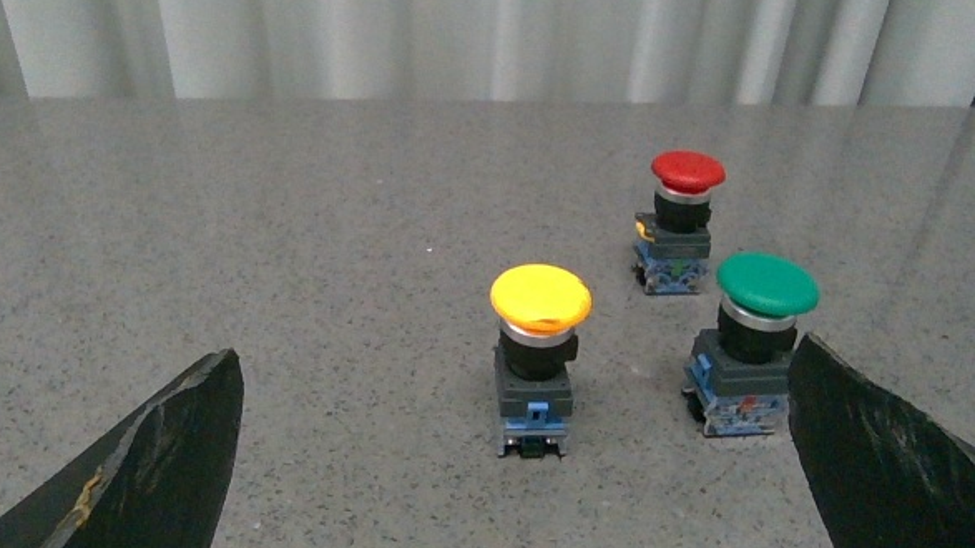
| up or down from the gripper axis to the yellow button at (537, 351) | down |
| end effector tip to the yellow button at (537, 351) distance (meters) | 0.16 |
